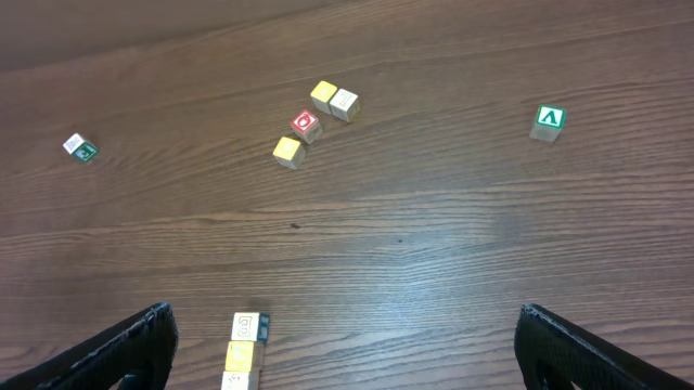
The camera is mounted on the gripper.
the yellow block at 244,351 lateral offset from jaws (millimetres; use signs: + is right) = -109
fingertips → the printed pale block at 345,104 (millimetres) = 419
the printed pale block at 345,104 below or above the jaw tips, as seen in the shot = above
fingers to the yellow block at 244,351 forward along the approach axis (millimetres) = 202
